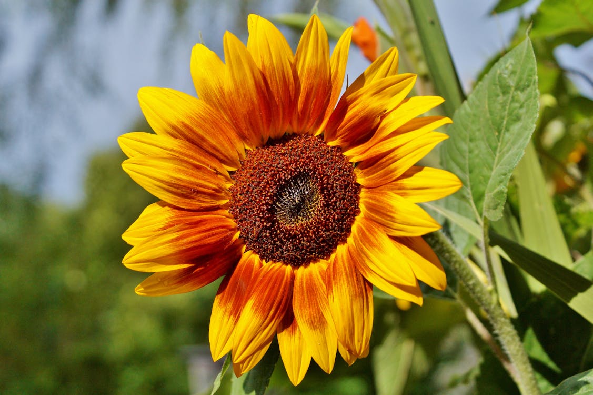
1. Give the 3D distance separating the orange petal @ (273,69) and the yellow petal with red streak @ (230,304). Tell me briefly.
Straight line: 9.8 cm.
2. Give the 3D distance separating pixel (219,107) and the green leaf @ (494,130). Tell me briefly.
Straight line: 11.4 cm.
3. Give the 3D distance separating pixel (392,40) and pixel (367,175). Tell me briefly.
Straight line: 10.7 cm.
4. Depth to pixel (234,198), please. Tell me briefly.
Looks like 34.6 cm.
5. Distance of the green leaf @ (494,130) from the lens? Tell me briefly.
32.2 cm, roughly.
